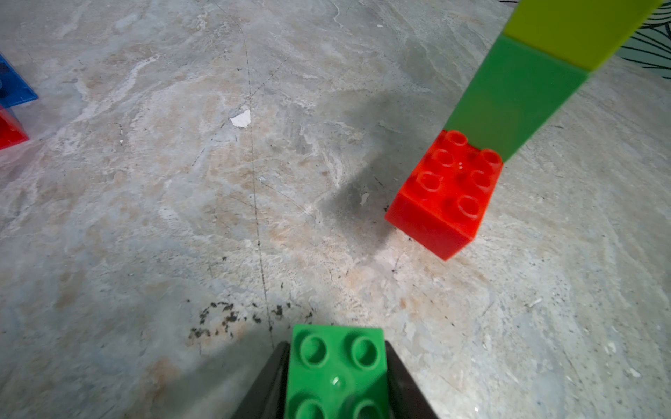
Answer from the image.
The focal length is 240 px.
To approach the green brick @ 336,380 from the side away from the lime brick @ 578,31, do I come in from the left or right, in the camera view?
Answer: Left.
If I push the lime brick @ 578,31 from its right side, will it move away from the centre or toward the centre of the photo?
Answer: Toward the centre.
